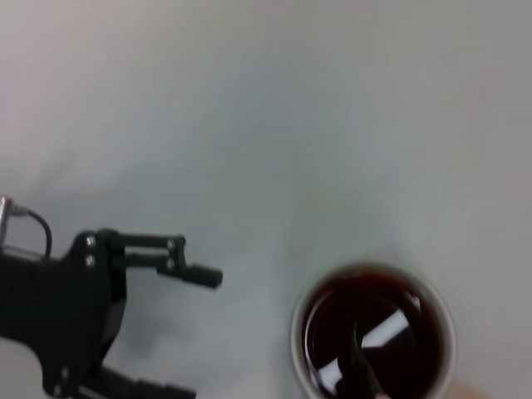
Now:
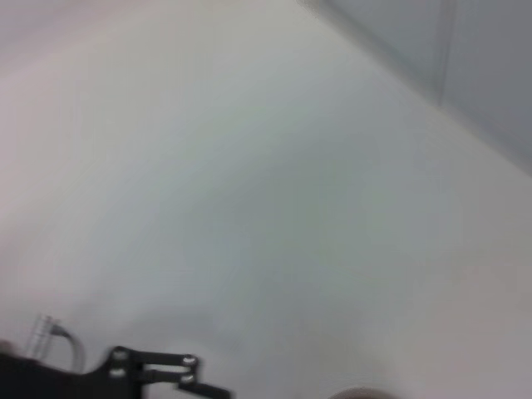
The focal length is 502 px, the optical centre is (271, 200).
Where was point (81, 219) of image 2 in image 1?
[14, 46]
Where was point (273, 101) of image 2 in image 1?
out of view
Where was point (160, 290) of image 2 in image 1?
[122, 133]
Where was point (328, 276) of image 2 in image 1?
[317, 108]
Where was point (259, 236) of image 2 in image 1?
[233, 61]
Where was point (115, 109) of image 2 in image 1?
out of view
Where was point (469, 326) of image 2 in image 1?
[476, 159]
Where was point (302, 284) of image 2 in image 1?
[287, 120]
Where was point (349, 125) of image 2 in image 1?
out of view
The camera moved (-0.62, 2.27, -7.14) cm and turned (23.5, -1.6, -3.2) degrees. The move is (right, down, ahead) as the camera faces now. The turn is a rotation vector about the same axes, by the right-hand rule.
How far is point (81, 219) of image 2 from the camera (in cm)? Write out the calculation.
Same point in image 1: (14, 46)
Lens distortion: small
With the camera's turn undone = (14, 46) rotated by (-23.5, 1.6, 3.2) degrees = (45, 244)
Shift in x = 45 − 81 = -36 px
Pixels from centre = 45 − 271 = -226 px
Depth = (focal length × move right − pixels from centre × move ahead) ÷ shift = (502 × (-0.62) − (-226) × (-7.14)) ÷ (-36) = (-311.24 − 1613.64) ÷ (-36) = -1924.88 ÷ (-36) = 53.5 cm
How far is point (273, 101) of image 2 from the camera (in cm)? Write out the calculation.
Same point in image 1: out of view, so can't triangulate
Depth ≈ 60.0 cm
